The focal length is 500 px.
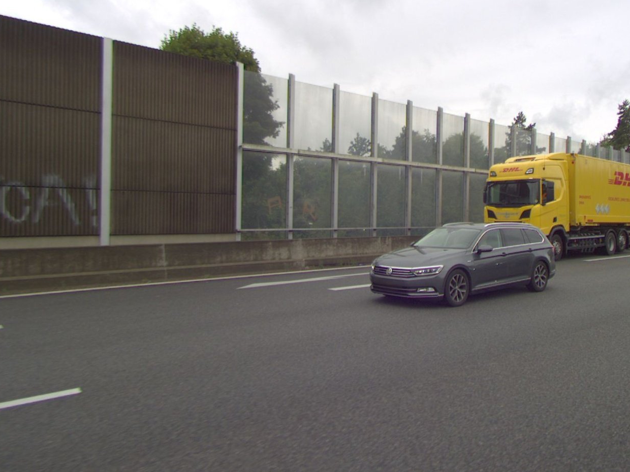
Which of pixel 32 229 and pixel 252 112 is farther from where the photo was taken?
pixel 252 112

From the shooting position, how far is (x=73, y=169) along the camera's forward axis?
13.9 meters

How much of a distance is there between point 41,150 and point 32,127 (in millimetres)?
586

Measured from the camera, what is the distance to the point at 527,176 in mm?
17695

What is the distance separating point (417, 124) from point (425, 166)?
1813 millimetres

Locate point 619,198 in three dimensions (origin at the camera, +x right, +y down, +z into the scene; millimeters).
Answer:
(13244, -1541, 20771)

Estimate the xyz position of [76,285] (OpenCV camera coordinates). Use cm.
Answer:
(-557, 112, 1253)

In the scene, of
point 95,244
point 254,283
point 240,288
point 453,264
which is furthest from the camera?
point 95,244

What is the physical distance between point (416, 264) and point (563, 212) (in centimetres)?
1156

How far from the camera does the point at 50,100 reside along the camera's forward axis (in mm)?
13435

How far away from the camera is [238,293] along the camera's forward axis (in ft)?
35.1

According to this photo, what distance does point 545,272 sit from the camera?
34.3 feet

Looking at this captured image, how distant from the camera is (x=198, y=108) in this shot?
15.7 metres

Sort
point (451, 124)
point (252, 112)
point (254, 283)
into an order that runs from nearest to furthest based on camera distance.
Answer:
1. point (254, 283)
2. point (252, 112)
3. point (451, 124)

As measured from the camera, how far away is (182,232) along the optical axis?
15.6 m

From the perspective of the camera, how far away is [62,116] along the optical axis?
44.8ft

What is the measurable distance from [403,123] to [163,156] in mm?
10352

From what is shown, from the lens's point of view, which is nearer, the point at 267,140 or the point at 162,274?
the point at 162,274

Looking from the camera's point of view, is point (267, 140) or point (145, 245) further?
point (267, 140)

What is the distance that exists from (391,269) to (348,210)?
1643 inches

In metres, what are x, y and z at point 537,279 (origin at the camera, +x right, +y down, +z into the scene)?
(4.63, 0.87, 10.16)

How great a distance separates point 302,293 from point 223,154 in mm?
7312

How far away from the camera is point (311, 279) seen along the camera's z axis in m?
12.7
